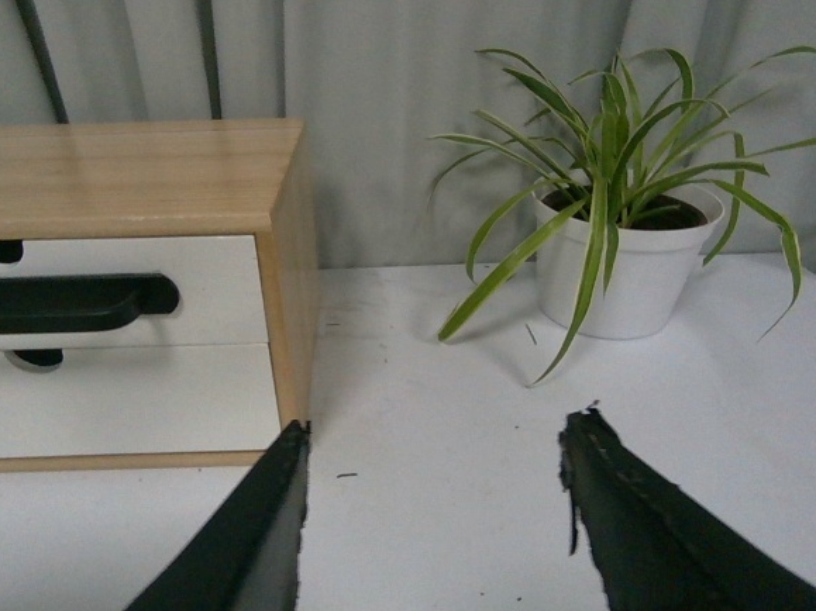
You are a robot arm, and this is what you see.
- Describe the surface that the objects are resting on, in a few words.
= A white surface with small dark specks
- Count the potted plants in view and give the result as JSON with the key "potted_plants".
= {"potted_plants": 1}
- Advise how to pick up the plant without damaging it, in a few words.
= Grip the pot, not the leaves
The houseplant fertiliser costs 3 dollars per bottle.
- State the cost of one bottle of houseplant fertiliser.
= 3 dollars
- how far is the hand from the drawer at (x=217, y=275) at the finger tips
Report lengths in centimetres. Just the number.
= 26.3
